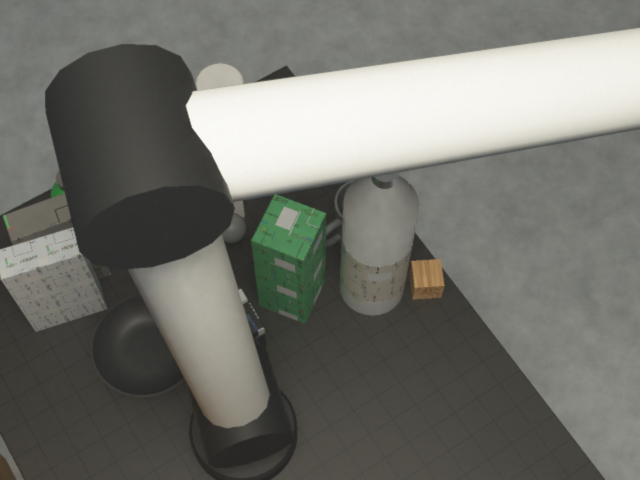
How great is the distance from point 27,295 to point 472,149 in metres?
0.729

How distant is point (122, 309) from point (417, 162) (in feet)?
2.406

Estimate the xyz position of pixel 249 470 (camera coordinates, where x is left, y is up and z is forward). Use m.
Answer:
(0.086, -0.281, 1.262)

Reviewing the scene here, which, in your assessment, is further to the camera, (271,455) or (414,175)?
(414,175)

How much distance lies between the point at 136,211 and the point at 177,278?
0.475ft

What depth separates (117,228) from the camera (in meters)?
0.648

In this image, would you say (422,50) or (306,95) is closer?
(306,95)

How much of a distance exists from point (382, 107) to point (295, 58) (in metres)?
1.976

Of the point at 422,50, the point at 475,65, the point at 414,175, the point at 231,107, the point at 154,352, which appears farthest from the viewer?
the point at 422,50

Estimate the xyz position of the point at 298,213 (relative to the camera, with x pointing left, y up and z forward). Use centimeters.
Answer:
(2.6, 3.2, 123.4)

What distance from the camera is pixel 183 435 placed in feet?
4.321

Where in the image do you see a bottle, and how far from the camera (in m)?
(377, 242), 1.193 m

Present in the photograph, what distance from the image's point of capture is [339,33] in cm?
267.7

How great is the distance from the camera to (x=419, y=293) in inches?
54.50

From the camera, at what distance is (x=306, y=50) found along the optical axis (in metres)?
2.653

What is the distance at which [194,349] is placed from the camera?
0.914 metres

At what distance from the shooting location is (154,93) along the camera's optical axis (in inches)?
25.90

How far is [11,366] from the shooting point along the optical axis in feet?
4.453
